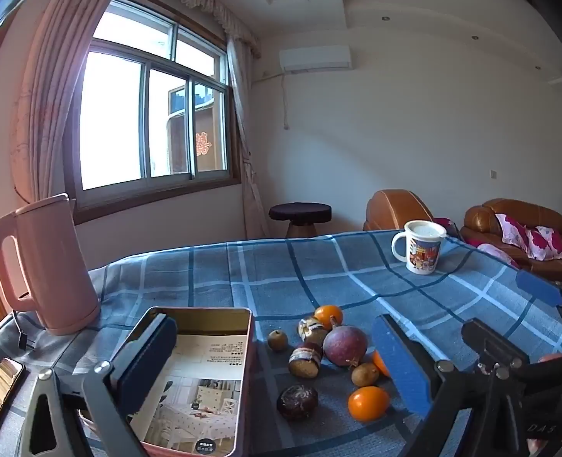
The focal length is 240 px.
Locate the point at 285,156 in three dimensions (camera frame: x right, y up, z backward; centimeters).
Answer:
(5.2, 80.1, -254.8)

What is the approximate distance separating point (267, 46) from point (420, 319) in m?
3.063

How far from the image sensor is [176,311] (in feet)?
0.934

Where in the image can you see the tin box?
[241, 409]

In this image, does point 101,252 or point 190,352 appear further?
point 101,252

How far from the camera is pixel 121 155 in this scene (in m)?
1.141

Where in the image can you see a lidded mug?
(420, 247)

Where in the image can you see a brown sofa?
(538, 215)

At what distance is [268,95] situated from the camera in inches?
95.00

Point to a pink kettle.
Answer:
(42, 266)

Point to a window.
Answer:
(152, 115)

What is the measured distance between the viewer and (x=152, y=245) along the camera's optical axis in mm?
1318

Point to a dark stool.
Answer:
(300, 214)

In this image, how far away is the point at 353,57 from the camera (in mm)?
2036

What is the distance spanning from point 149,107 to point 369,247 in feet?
5.297

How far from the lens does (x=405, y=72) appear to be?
6.292 ft

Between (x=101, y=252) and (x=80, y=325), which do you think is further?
(x=101, y=252)

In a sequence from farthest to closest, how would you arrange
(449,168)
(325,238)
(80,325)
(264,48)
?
(264,48)
(449,168)
(325,238)
(80,325)

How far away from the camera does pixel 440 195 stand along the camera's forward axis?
214.4 cm

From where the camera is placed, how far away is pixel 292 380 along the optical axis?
21.3 centimetres

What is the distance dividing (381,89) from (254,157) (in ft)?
5.414

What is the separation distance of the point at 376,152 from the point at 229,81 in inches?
66.95

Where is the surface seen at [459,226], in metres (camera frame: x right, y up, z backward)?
(2.037, 0.076, -2.138)
